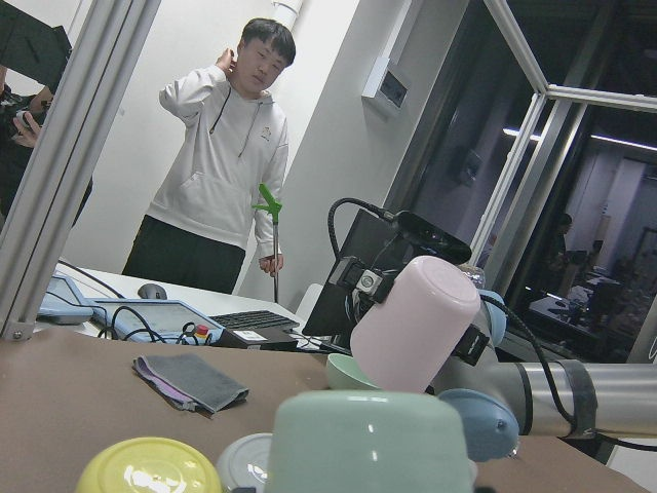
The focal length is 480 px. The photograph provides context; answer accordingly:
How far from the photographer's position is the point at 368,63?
2.600 m

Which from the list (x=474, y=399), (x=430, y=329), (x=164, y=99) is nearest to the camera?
(x=430, y=329)

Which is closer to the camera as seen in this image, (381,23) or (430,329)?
(430,329)

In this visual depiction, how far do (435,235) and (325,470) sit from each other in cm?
36.6

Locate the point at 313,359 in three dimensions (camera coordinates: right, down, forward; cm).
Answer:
(-3.3, 23.9, 102.9)

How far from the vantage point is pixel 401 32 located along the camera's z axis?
8.809 ft

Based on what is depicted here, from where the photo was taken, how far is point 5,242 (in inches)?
22.00

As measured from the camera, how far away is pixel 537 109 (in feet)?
4.726

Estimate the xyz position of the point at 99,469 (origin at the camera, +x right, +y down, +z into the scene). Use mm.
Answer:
(-91, 88, 189)

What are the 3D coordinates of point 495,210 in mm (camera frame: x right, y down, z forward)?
(503, -119, 1444)

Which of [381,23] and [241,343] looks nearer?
[241,343]

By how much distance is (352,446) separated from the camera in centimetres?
13.9

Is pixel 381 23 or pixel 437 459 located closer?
pixel 437 459

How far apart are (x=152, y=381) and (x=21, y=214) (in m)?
0.259

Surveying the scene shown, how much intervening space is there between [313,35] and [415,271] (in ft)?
8.017

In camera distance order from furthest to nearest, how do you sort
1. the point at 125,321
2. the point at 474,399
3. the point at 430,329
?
the point at 125,321 → the point at 474,399 → the point at 430,329

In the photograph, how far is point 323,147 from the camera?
2.511 meters

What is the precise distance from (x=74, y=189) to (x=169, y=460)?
48.0 cm

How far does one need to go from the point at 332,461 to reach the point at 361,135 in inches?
105.93

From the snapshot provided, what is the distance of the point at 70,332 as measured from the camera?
26.14 inches

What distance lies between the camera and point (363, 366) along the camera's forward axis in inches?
13.14

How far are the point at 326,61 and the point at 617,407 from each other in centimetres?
225.5

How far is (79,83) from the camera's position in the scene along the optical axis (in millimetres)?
558
